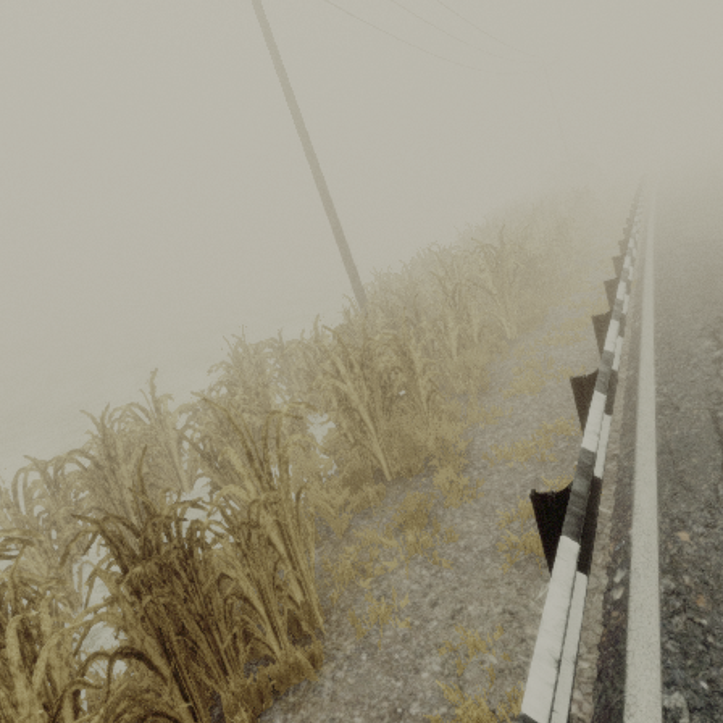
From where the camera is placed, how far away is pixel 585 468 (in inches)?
133

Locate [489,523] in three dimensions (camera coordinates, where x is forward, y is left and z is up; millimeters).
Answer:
(4813, -1141, -1423)

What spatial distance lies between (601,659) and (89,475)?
5.32 m

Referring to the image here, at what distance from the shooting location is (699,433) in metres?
4.86

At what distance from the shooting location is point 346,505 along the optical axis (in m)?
5.85

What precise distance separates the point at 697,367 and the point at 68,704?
21.7ft

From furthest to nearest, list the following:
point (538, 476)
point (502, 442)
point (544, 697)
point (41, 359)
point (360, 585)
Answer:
point (41, 359) → point (502, 442) → point (538, 476) → point (360, 585) → point (544, 697)

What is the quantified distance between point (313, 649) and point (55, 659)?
1.61 m

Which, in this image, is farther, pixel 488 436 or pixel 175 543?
pixel 488 436

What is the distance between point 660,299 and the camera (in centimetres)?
910

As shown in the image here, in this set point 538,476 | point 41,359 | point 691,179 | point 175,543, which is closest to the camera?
point 175,543

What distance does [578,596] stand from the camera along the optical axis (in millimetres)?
2728

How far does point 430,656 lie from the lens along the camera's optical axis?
367cm

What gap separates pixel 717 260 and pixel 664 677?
32.5 ft

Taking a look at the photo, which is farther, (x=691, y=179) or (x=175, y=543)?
(x=691, y=179)

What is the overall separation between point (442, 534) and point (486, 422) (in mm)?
2214

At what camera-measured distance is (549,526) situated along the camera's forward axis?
3402 millimetres

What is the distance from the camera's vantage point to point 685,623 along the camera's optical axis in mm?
3149

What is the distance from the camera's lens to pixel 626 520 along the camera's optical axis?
13.6 ft

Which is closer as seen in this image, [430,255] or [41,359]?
[430,255]
